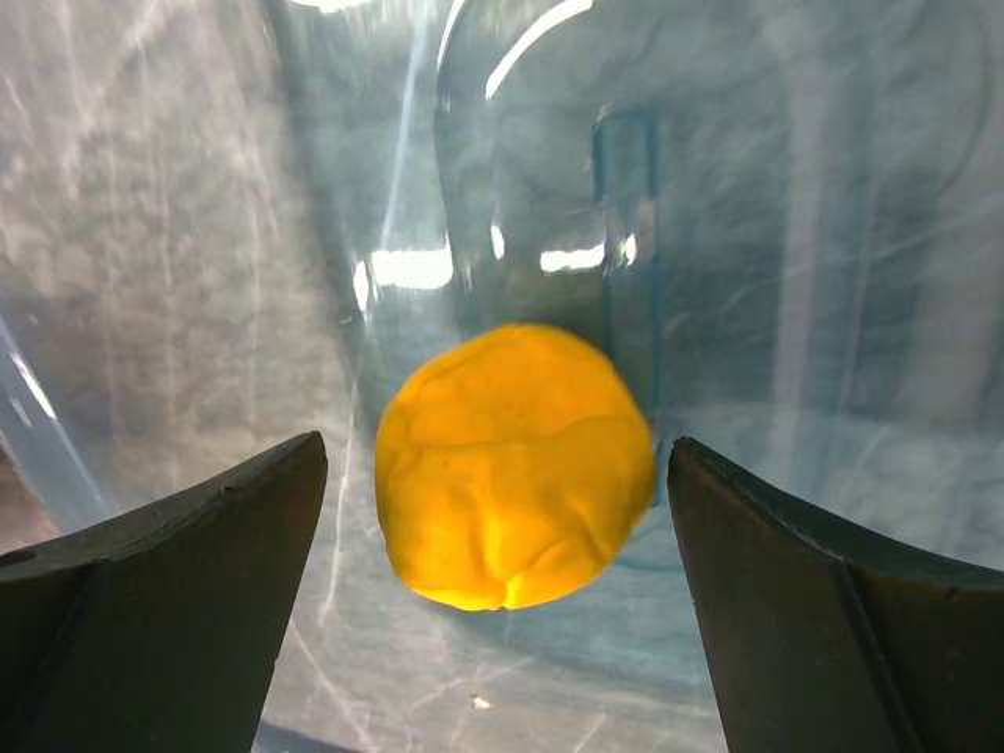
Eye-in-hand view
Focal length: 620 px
the yellow toy fruit @ (518, 463) physical width (centimetres)	7
distance camera to the yellow toy fruit @ (518, 463) (centimetres)	14
